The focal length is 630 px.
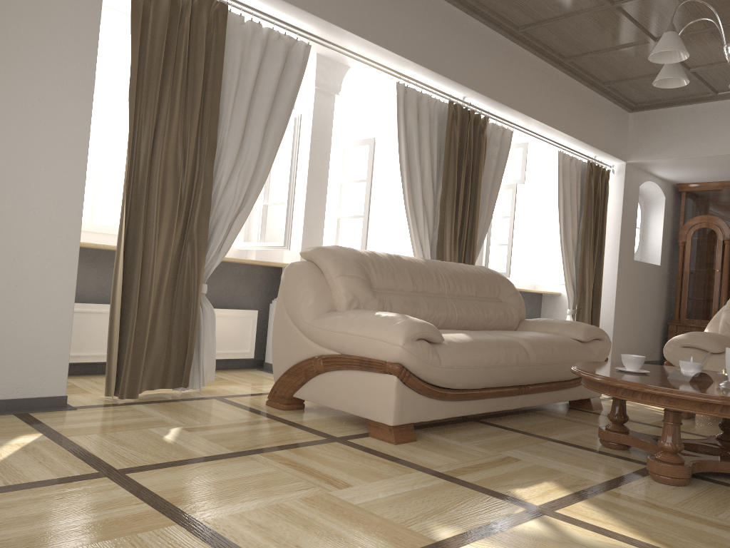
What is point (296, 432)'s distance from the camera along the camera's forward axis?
2.86 metres

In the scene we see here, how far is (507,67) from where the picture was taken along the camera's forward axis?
5.33 m

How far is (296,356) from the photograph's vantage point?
10.7 ft

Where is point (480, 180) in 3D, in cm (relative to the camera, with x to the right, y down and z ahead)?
(96, -78, 527)

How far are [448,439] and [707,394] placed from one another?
113cm

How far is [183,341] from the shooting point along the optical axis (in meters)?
3.49

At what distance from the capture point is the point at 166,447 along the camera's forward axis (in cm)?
244

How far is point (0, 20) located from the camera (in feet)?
8.77

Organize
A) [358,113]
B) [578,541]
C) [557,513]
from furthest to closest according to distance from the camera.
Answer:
[358,113] → [557,513] → [578,541]

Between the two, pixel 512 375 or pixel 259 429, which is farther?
pixel 512 375

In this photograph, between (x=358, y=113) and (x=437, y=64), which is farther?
(x=358, y=113)

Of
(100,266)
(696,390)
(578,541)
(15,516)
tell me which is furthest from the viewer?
(100,266)

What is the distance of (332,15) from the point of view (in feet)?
13.0

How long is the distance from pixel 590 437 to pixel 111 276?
9.72 ft

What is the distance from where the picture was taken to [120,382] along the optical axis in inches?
126

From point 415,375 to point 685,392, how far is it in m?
1.09

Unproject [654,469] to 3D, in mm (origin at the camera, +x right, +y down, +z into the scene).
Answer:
(1150, 776, 2516)

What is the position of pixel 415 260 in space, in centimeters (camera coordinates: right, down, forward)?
(31, -8, 390)

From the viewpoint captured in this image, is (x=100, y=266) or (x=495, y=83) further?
(x=495, y=83)

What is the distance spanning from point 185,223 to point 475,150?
269 cm

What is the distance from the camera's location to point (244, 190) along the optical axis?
375cm

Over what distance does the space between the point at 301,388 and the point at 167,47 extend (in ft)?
6.29

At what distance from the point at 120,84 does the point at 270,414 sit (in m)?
2.38
